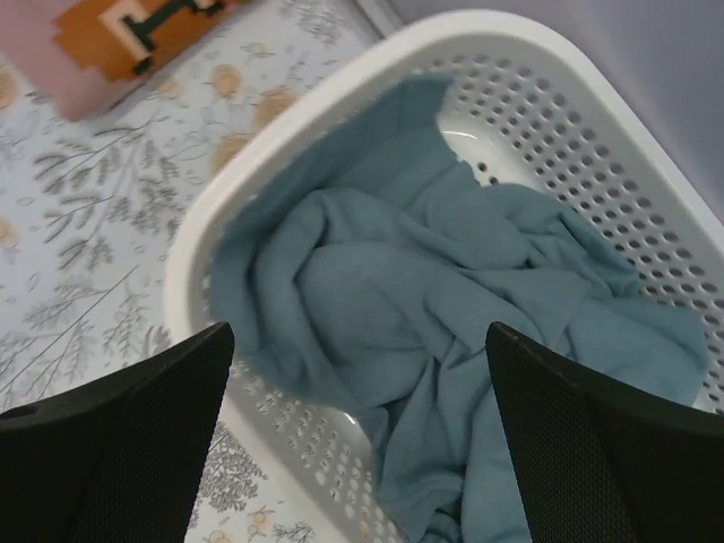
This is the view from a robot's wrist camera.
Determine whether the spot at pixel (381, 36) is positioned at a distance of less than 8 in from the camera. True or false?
False
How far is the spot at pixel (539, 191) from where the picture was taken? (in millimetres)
~290 mm
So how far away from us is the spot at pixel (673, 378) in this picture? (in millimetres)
~244 mm
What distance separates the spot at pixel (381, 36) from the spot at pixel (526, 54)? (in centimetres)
~11.6 cm
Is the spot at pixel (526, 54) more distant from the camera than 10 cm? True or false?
True
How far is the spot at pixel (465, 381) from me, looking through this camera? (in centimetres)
~24.9 cm
